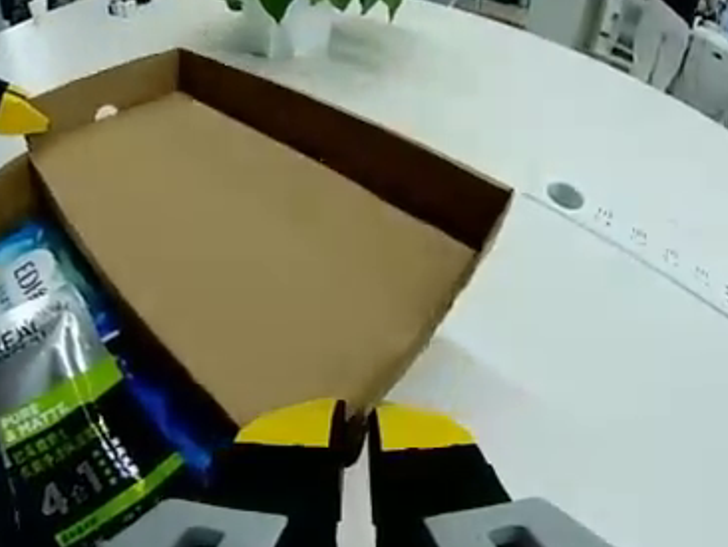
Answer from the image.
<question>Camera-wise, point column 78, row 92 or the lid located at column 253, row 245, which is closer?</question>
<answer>lid located at column 253, row 245</answer>
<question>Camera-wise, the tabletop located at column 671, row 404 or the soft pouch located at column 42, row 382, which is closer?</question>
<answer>soft pouch</answer>
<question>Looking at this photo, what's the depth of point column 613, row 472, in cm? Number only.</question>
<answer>20.6</answer>
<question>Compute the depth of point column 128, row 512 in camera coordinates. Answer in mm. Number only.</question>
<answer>125</answer>
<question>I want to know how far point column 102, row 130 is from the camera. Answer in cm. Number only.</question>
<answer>25.9</answer>
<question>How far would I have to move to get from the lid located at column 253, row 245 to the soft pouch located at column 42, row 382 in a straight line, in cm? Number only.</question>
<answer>13.1</answer>
